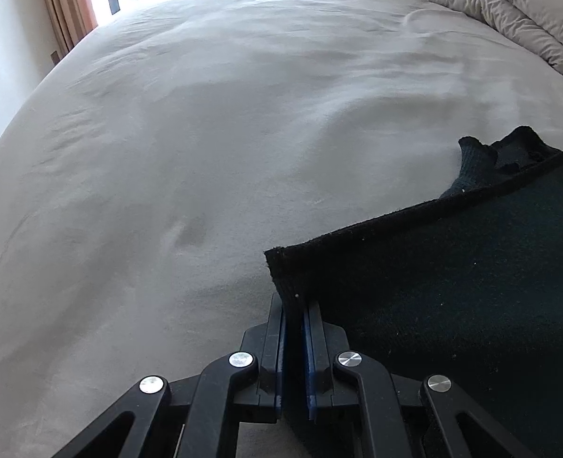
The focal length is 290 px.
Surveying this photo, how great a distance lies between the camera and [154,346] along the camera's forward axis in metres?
0.12

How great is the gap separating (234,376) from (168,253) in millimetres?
97

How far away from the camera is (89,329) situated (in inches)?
4.72

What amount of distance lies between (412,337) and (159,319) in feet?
0.39

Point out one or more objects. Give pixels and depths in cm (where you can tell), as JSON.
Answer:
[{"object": "white bed sheet", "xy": [206, 135], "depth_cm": 20.3}, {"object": "folded beige duvet", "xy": [512, 4]}, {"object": "dark green knit garment", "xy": [489, 282], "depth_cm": 13.1}]

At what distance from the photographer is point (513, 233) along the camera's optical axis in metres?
0.15

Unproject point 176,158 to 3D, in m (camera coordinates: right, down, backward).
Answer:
(-0.073, -0.049, -0.190)

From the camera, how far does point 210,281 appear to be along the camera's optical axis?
13.9 centimetres

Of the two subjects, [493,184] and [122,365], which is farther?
[493,184]

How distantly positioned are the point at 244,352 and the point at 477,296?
0.12 m

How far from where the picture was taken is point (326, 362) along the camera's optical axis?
7.5 centimetres

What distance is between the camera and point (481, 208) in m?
0.16

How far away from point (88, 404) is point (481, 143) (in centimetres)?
32.6

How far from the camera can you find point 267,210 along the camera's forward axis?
163 mm

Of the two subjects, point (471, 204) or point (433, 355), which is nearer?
point (433, 355)

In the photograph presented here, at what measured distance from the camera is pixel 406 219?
0.475 feet

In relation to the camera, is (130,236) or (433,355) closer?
(433,355)

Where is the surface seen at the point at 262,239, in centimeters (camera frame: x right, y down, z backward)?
(-1.0, 0.5, -15.2)
